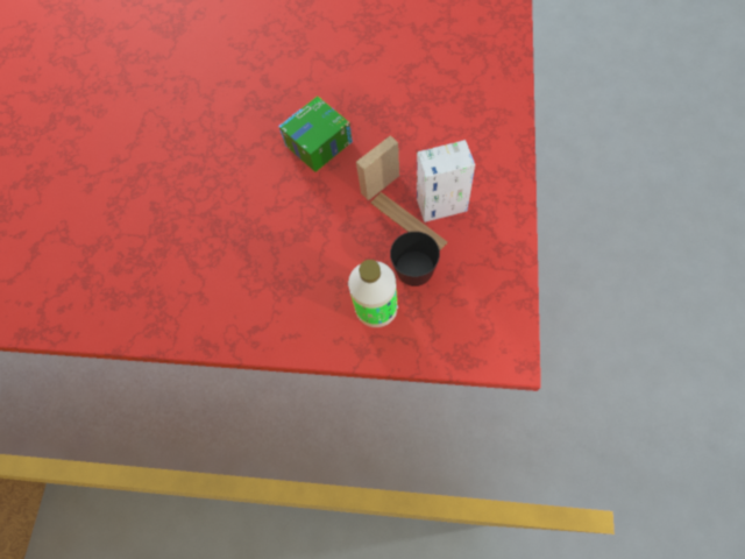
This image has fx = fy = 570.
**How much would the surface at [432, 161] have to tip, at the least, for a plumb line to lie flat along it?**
90°.

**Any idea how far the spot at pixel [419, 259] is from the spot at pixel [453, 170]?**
16.2 cm.

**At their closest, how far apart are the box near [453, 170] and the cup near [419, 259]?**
5.0 cm.

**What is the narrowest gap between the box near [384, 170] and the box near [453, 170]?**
5.6 cm.

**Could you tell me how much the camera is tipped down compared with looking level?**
67°.

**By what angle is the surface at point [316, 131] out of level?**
0°.

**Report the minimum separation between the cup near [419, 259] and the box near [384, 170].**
11.4 cm.

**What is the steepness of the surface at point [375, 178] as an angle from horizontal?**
90°.

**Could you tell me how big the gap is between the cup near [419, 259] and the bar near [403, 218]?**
1.4 cm.

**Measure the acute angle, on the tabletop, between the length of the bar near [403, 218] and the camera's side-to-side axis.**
42°.

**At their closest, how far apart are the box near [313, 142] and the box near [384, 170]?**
9.1 cm.

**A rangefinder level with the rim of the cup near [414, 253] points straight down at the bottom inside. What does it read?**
5.5 cm.

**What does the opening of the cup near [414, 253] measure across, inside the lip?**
7.5 cm.

